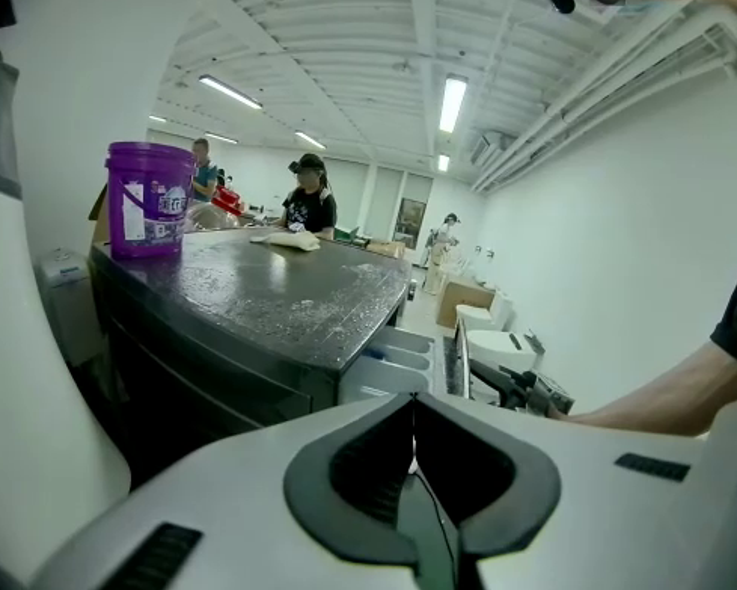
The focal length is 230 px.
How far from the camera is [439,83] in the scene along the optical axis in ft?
5.938

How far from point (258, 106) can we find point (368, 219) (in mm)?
2890

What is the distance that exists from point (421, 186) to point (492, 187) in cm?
141.6

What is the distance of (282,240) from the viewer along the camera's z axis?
553 millimetres

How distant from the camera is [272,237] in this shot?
55.5cm

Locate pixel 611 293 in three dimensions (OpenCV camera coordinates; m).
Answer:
(1.521, 0.006, 0.953)

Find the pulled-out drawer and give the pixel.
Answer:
(398, 353)

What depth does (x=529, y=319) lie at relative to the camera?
192.4 centimetres

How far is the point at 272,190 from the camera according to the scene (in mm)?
4738

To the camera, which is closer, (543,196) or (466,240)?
(543,196)

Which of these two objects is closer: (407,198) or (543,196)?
(543,196)

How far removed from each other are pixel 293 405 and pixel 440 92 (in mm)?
3120

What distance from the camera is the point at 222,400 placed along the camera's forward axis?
234 millimetres

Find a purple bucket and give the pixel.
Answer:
(151, 196)

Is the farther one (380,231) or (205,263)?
(380,231)

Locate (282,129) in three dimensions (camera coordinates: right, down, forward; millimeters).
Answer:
(-1931, -3425, 4109)

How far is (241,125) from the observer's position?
408.6 cm

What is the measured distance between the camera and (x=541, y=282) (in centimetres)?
184.5

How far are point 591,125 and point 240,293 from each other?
8.275 ft
